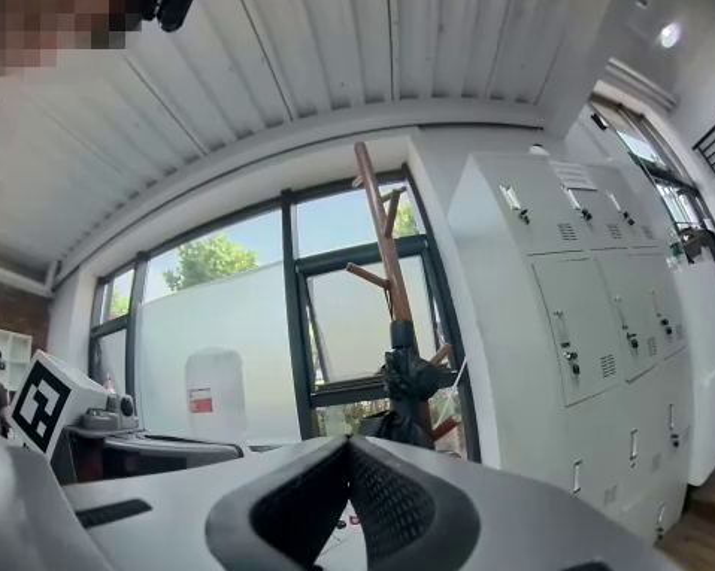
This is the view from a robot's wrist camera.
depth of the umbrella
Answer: about 300 mm
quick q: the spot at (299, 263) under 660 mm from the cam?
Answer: no
